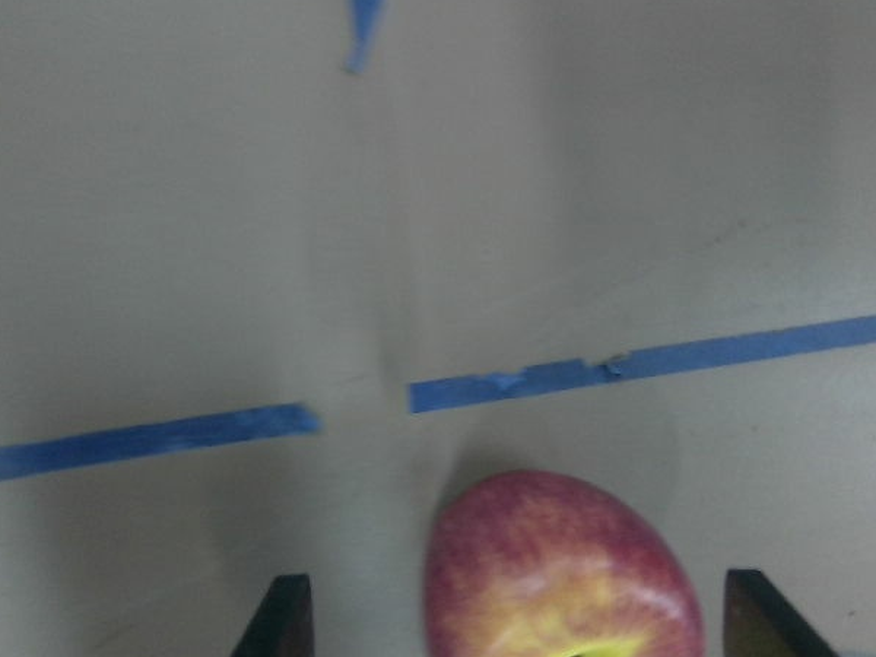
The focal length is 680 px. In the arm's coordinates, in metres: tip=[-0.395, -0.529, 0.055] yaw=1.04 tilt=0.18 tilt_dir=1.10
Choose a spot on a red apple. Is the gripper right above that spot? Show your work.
Red apple: pixel (555, 593)
Spot straight below the gripper: (502, 566)
Error right in the picture ≈ 0.012 m
Error up in the picture ≈ -0.006 m
Picture right, in the arm's axes = (cos(yaw), sin(yaw)) = (cos(1.04), sin(1.04)) = (0.506, 0.862)
Picture up, in the arm's axes = (-sin(yaw), cos(yaw)) = (-0.862, 0.506)
Move = error right * picture right + error up * picture up = 0.012 * (0.506, 0.862) + (-0.006) * (-0.862, 0.506) = (0.011, 0.007) m
New position = tip + move = (-0.395, -0.529) + (0.011, 0.007) = (-0.384, -0.522) m
Distance to move = sqrt(0.011^2 + 0.007^2) = 0.013 m
Lined up (within 0.02 m)? 0.013 < 0.02, so yes
